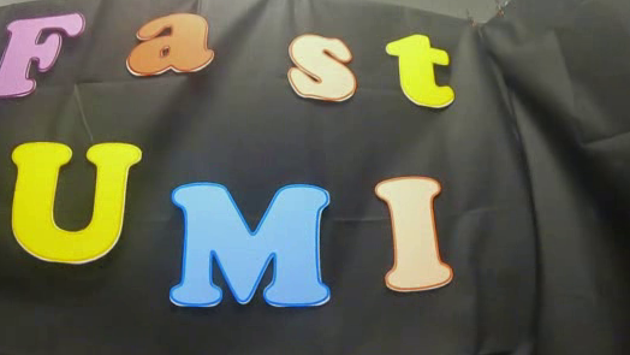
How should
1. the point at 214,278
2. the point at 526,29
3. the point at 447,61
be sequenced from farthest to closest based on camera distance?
1. the point at 447,61
2. the point at 526,29
3. the point at 214,278

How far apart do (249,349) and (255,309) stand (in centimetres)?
10.5

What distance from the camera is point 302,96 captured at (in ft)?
3.19

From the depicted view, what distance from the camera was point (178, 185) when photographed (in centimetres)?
84.5

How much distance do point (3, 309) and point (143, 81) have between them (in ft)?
2.41

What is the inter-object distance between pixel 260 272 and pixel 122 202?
360mm

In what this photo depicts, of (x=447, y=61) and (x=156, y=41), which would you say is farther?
(x=447, y=61)

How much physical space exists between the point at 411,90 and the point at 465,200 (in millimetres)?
357

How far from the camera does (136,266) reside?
2.538 feet

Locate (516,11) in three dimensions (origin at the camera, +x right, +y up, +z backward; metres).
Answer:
(0.598, 0.559, -0.944)

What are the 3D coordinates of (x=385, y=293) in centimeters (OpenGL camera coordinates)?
(16.8, -29.9, -86.4)

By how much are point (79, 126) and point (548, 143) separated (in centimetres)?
117.0

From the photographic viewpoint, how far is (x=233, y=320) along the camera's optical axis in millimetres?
788

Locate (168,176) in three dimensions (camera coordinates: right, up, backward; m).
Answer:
(-0.328, 0.007, -0.849)

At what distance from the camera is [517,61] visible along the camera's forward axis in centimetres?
96.3

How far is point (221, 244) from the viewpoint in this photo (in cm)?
82.5

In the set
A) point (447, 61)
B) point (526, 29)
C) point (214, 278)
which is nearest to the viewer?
point (214, 278)

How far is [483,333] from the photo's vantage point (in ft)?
2.76

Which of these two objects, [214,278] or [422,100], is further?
[422,100]

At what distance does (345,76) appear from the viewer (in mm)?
1016

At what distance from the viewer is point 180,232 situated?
82.1 centimetres

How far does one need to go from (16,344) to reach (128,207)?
47.3 cm

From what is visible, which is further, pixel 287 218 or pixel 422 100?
pixel 422 100
